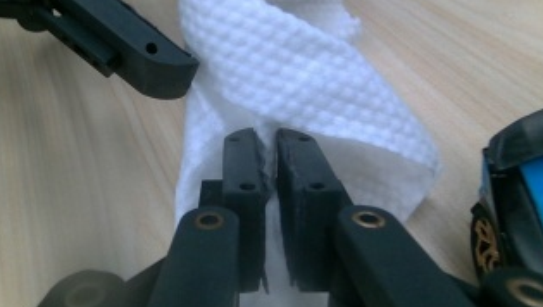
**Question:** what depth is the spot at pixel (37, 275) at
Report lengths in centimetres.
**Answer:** I'd estimate 13.2 cm.

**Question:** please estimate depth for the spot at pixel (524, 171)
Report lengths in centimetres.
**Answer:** Close to 9.0 cm.

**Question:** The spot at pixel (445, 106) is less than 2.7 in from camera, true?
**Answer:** Nope.

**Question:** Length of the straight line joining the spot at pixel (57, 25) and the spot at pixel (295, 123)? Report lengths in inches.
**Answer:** 2.7 in or so.

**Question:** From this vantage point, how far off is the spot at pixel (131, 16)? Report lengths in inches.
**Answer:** Approximately 3.5 in.

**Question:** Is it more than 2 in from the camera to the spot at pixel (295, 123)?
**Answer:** Yep.

